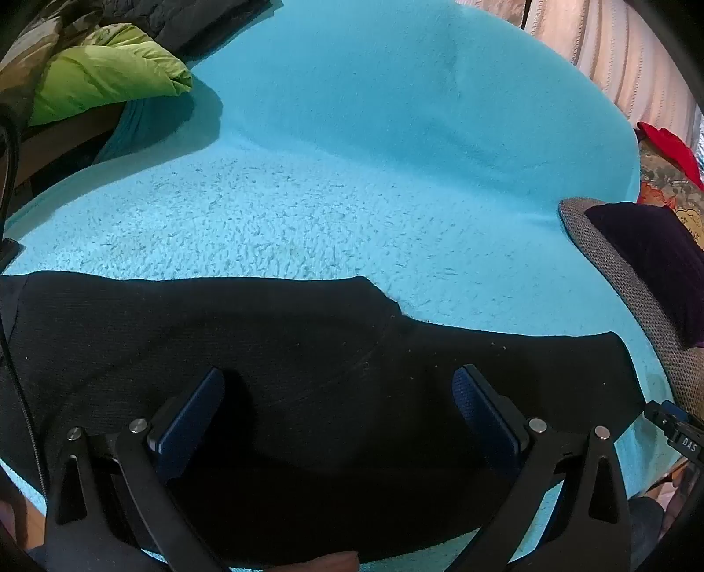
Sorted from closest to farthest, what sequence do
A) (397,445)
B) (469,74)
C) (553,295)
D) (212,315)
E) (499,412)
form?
(499,412), (397,445), (212,315), (553,295), (469,74)

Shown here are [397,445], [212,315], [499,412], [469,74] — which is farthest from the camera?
[469,74]

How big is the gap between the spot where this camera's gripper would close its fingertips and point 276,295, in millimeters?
48

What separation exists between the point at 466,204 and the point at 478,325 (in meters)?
0.31

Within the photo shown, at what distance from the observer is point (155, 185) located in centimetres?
27.7

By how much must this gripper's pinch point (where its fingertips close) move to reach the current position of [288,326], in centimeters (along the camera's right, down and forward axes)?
(-2.5, -1.7, 0.2)

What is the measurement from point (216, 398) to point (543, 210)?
710 mm

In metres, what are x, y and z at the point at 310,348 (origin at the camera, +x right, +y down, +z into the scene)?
(-0.014, 0.028, 0.128)

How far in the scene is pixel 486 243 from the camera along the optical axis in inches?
12.53

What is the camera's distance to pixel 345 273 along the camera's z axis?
0.20m

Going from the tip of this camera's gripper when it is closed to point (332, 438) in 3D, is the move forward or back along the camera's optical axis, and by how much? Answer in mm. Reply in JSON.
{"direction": "back", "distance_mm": 27}

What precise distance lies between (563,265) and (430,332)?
38.7 centimetres

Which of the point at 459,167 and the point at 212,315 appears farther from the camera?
the point at 459,167

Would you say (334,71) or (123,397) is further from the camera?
(334,71)

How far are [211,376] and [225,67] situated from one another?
0.58 metres

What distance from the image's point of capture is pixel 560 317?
9.15 inches

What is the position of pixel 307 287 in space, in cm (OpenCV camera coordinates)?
(-1.8, -0.1, 15.3)

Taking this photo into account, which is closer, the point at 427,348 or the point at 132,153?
the point at 427,348

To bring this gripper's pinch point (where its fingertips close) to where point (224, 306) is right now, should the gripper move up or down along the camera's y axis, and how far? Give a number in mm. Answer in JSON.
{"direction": "up", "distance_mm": 26}

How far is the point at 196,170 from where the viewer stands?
12.90 inches

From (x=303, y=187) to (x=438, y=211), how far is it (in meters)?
0.19

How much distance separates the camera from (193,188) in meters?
0.28

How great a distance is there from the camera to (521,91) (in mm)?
368

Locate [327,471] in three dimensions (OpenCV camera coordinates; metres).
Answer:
(-0.005, 0.074, 0.093)

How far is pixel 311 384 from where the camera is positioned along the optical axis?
11.7cm

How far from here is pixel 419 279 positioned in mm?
221

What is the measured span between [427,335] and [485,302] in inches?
4.37
